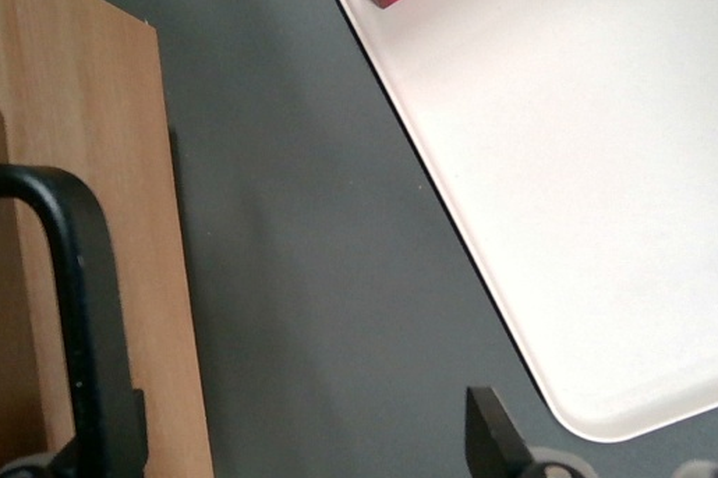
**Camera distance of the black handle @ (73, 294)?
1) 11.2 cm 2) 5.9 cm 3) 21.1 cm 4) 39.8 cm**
1

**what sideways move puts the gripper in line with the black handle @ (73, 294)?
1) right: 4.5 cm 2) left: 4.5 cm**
2

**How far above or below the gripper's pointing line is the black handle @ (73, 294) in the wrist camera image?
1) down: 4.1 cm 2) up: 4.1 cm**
2

